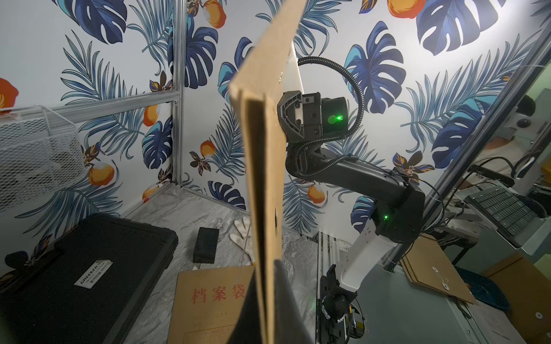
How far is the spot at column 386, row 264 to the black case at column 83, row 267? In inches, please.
38.8
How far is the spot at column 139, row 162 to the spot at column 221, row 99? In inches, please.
15.4
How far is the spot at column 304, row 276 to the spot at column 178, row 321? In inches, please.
15.8
